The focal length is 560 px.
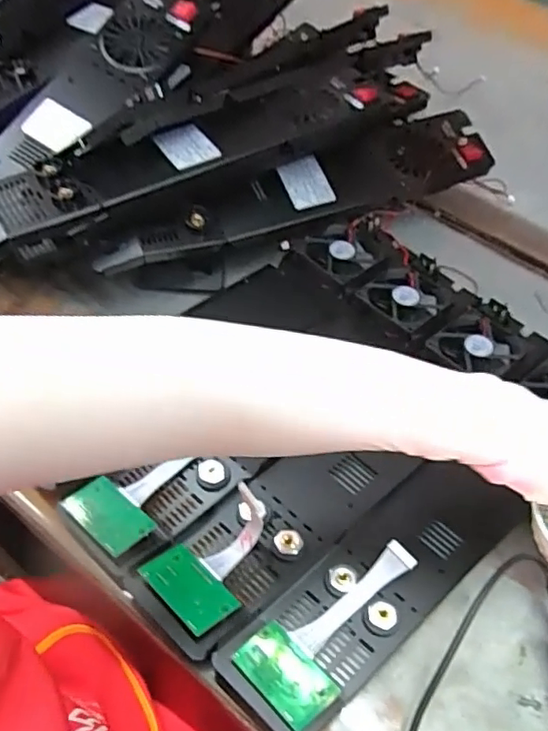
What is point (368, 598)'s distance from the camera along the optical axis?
0.411 m

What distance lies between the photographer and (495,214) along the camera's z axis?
0.816 meters

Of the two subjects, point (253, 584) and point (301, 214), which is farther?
point (301, 214)

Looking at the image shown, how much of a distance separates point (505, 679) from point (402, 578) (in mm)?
113

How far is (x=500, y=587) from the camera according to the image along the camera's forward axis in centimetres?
42.8

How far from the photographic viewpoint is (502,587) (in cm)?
42.7

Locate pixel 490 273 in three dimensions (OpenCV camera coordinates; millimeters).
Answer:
(271, -91, 744)

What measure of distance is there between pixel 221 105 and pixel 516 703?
0.697m

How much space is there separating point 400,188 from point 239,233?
212mm

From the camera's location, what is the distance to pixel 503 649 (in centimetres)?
39.1

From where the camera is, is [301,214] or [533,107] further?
[533,107]

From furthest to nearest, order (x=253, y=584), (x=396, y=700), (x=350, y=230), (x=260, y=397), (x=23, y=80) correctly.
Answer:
(x=23, y=80)
(x=350, y=230)
(x=253, y=584)
(x=396, y=700)
(x=260, y=397)

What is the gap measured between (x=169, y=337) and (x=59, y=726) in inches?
9.19

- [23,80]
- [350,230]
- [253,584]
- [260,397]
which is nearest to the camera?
[260,397]

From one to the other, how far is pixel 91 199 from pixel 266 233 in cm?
19.1

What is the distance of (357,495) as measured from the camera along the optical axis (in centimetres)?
49.0

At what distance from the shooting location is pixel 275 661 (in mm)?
369

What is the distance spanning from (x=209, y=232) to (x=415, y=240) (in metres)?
0.260

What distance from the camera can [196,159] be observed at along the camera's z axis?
27.70 inches

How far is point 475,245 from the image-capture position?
779 mm

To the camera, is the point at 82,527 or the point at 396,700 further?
the point at 82,527

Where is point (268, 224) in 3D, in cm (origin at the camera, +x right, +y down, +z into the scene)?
(0.0, -13.4, 71.8)

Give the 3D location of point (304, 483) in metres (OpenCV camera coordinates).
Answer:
(0.031, 0.116, 0.503)
